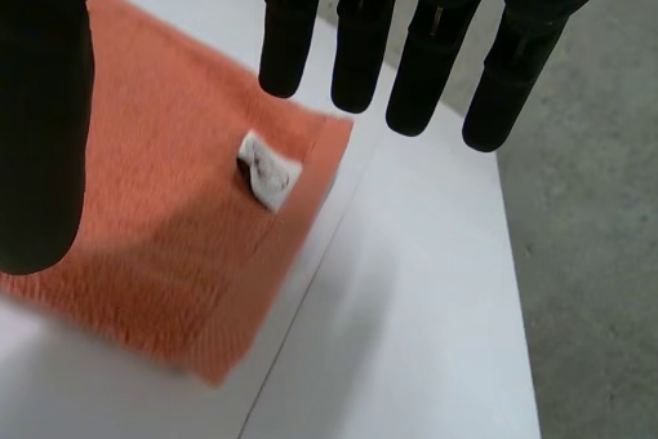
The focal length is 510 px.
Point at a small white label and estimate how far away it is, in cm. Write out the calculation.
Location: (269, 171)
Endpoints: (237, 154), (291, 191)
Apparent size = sqrt((291 - 237)^2 + (191 - 154)^2) = 65 px
Actual size ≈ 3.2 cm
Distance from the camera = focal length * actual size / apparent size = 510 * 3.2 / 65 = 25.1 cm
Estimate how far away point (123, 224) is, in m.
0.190
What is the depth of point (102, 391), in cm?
14.3
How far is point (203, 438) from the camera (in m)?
0.148
